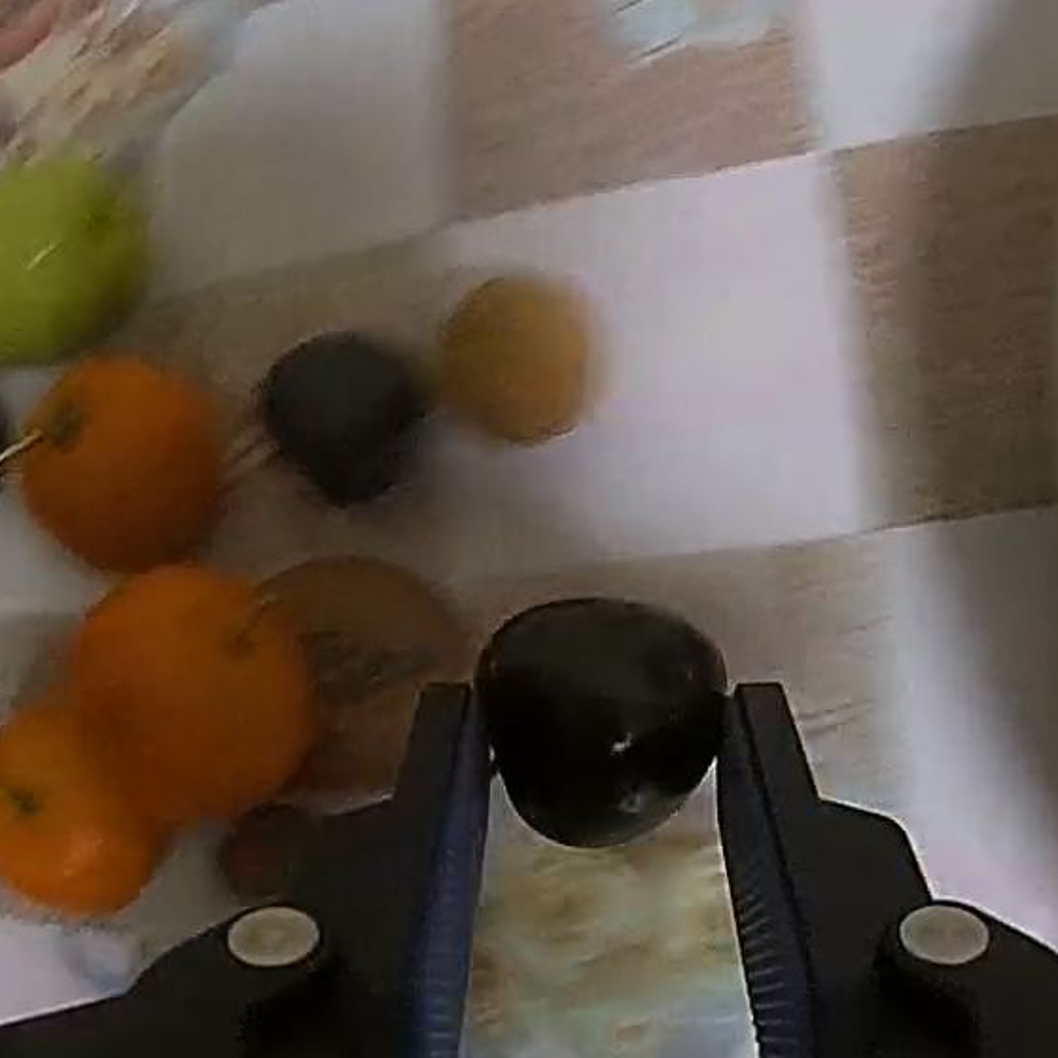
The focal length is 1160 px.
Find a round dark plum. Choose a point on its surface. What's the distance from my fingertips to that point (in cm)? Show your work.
Where the fingertips would meet: at (599, 742), depth ≈ 12.9 cm
Round dark plum: at (600, 722), depth ≈ 11.6 cm
Ahead = object depth − fingertip depth = 11.6 − 12.9 = -1.3 cm
Right of the fingertips ≈ 0.0 cm
Down from the fingertips ≈ -0.6 cm
Distance = √(ahead² + right² + down²) = √((-1.3)² + 0.0² + (-0.6)²) = 1.4 cm
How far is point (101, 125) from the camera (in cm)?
23.2
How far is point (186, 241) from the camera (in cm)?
21.5
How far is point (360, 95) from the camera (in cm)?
20.9
